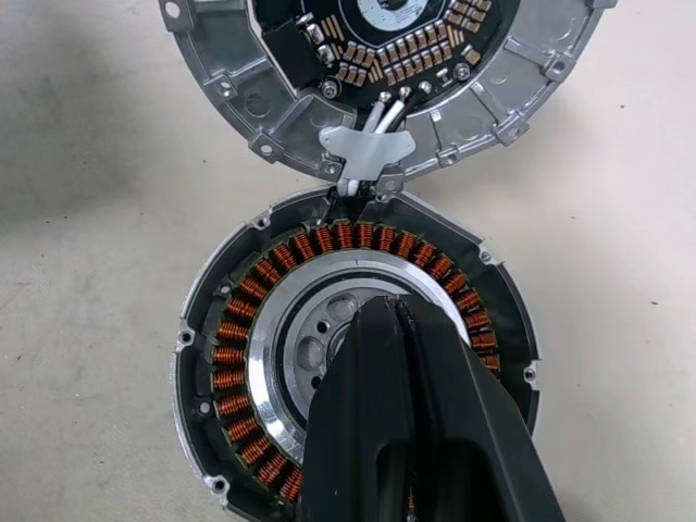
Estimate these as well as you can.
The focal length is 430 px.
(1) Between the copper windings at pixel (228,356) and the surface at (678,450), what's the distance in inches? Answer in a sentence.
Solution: Measured in 3D, the distance from the copper windings at pixel (228,356) to the surface at (678,450) is 5.8 inches.
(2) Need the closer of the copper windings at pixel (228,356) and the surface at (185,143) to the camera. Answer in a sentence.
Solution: Looking at the copper windings at pixel (228,356) and the surface at (185,143), what sits nearer the lens is the copper windings at pixel (228,356).
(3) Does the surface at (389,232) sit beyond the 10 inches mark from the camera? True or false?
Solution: False
